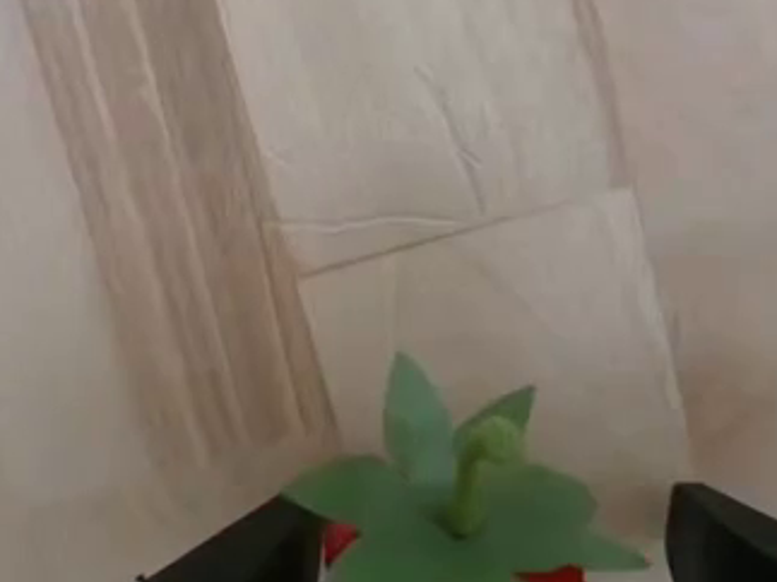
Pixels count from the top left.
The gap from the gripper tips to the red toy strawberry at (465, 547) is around 20 mm.
